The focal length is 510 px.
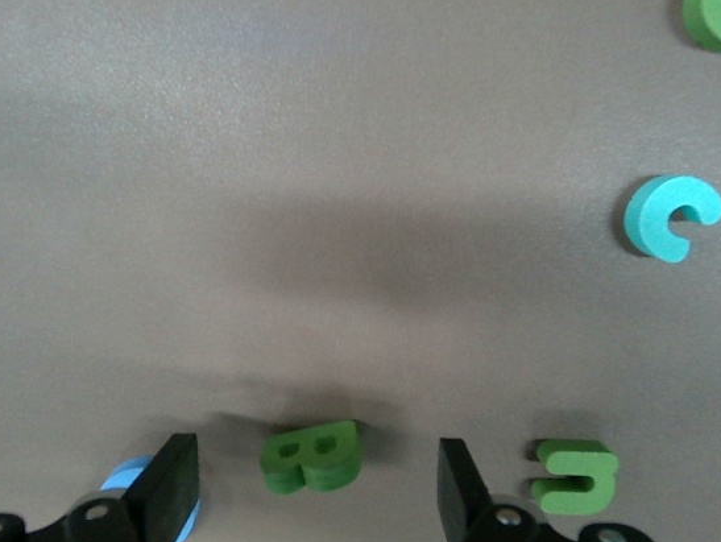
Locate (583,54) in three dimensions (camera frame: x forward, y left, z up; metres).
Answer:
(0.148, -0.064, 0.062)

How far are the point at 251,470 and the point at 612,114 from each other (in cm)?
16.0

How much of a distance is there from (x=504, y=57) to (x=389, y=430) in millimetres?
120

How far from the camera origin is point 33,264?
0.15m

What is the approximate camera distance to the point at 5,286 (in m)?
0.15

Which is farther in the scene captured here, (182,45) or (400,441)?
(400,441)

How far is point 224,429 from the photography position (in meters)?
0.17

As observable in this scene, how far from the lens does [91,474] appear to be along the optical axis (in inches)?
6.60

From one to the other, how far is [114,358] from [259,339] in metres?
0.05

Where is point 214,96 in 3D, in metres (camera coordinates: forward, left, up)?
(0.146, 0.042, 0.050)

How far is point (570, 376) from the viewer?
0.550 ft

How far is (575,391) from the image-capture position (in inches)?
6.65

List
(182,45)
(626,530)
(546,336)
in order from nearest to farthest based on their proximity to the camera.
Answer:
(626,530) < (182,45) < (546,336)

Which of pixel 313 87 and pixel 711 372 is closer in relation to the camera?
pixel 313 87

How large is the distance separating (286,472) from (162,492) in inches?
1.46

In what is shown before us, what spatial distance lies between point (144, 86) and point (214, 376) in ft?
0.29

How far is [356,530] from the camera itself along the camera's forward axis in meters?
0.18

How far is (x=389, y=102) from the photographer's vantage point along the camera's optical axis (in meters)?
0.15

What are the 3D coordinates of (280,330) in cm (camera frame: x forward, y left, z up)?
(16.1, 2.5, -1.9)

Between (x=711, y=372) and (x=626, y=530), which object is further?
(x=711, y=372)

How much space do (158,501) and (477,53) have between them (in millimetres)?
148

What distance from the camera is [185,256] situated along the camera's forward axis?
155 mm

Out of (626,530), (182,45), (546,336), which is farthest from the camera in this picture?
(546,336)
